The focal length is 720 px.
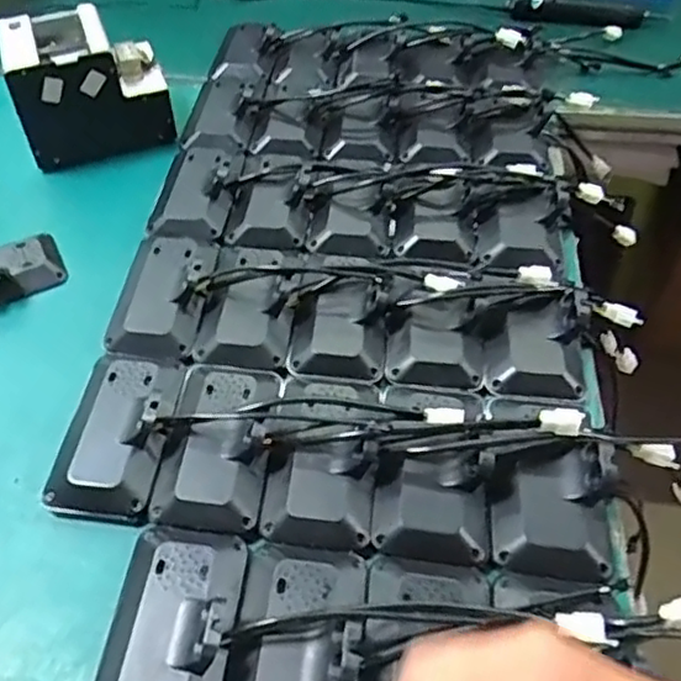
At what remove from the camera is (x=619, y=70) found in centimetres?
100.7

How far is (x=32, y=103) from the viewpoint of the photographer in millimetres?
809

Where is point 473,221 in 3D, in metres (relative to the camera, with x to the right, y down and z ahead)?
(0.151, -0.137, 0.819)

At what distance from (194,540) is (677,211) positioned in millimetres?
1128

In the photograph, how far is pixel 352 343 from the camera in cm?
69.4

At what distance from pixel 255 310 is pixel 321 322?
0.07m

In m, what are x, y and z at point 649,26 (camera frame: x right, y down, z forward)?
(0.477, -0.486, 1.102)

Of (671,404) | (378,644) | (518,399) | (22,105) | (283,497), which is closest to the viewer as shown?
(378,644)

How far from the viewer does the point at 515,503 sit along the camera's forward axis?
602 millimetres

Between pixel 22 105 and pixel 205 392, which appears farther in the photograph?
pixel 22 105

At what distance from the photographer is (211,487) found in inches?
23.54

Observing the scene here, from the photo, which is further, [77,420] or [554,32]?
[554,32]

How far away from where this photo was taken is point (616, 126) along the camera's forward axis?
38.97 inches

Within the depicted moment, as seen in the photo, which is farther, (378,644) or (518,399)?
(518,399)

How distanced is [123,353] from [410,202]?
357mm

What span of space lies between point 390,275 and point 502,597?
0.31 meters

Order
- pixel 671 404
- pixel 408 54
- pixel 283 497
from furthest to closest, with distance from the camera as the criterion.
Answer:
pixel 671 404, pixel 408 54, pixel 283 497

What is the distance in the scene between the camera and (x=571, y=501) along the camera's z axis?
0.60 meters

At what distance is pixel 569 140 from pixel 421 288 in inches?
17.31

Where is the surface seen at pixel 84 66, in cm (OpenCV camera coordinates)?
(-30.0, -32.1, 80.2)

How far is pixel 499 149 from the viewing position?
87.8 cm

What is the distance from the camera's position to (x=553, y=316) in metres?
0.71

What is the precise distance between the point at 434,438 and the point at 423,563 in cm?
9.7
